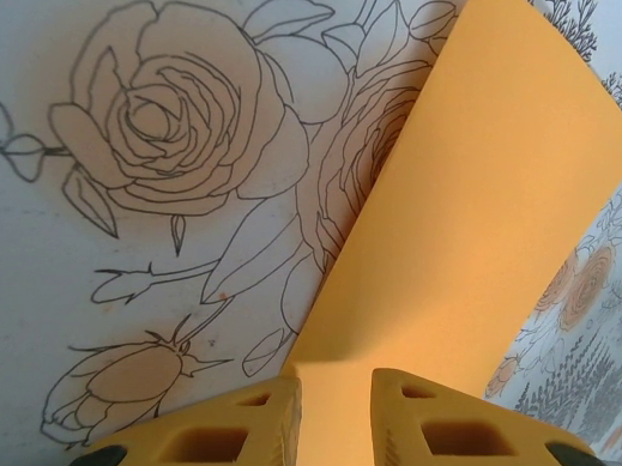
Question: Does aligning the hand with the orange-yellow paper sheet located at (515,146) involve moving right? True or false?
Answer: true

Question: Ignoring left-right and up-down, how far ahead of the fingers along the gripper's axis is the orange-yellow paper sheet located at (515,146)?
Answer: The gripper's remaining advance to be level with the orange-yellow paper sheet located at (515,146) is 1.3 in.

